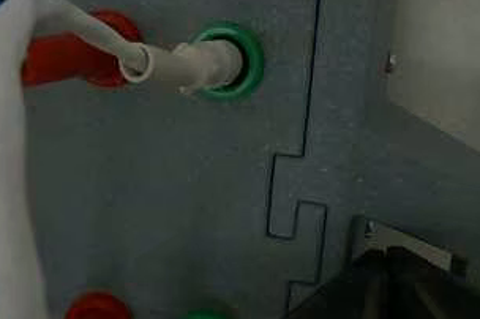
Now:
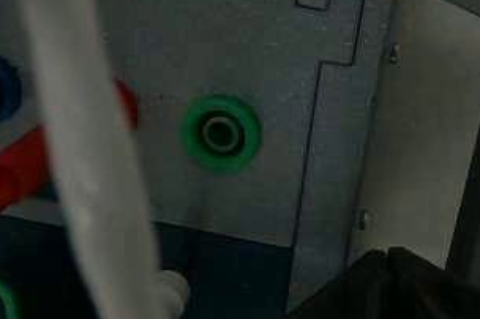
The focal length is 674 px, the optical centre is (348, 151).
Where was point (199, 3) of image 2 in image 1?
[181, 235]
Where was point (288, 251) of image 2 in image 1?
out of view
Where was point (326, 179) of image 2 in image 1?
out of view
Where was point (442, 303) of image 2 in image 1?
on the gripper
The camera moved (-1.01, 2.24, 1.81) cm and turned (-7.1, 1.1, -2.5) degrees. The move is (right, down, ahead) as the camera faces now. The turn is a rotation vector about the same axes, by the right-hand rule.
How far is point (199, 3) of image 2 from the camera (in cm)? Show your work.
In image 1: (181, 235)
Lens distortion: small
Corrected for the turn = (181, 235) rotated by (7.1, -1.1, 2.5) degrees = (167, 144)
Disparity in y = 144 − 3 = 141 px
Pixels from centre = 144 − 151 = -7 px
Depth = (focal length × move down − pixels from centre × move ahead) ÷ disparity = (674 × 2.24 − (-7) × 1.81) ÷ 141 = (1509.76 − (-12.67)) ÷ 141 = 1522.43 ÷ 141 = 10.8 cm
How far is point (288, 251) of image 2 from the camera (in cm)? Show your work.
In image 1: out of view, so can't triangulate
Depth ≈ 12.3 cm
